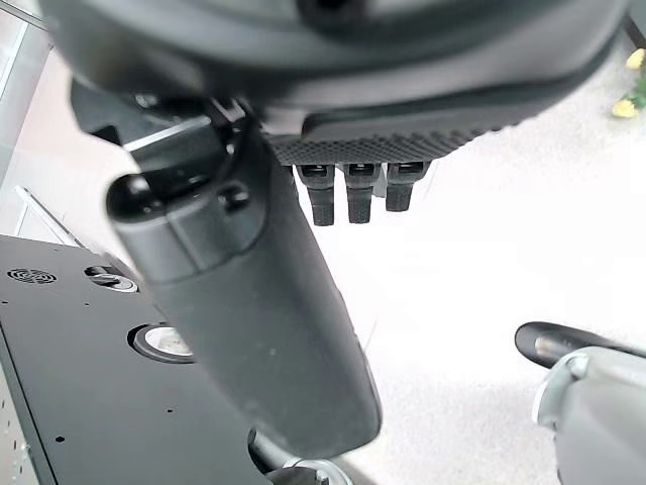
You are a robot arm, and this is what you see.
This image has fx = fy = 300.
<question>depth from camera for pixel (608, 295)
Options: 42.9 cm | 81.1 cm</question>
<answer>42.9 cm</answer>
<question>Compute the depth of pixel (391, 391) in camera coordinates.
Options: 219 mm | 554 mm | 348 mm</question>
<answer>554 mm</answer>
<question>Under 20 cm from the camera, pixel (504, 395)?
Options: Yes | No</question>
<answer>No</answer>
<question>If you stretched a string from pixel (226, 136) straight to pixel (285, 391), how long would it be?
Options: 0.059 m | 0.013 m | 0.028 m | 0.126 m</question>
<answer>0.059 m</answer>
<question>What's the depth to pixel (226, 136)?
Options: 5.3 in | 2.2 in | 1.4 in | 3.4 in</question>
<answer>2.2 in</answer>
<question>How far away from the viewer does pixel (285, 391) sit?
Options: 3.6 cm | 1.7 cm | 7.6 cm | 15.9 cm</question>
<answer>7.6 cm</answer>
